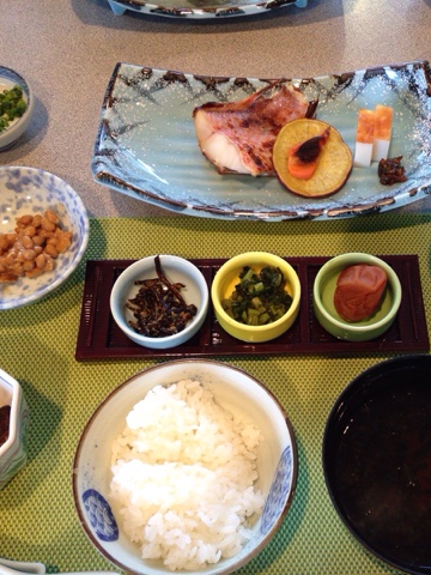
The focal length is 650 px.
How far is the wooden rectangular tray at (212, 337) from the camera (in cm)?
43.4
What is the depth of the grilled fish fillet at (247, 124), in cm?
51.4
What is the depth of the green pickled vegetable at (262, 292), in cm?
42.9
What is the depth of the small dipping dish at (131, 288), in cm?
43.7
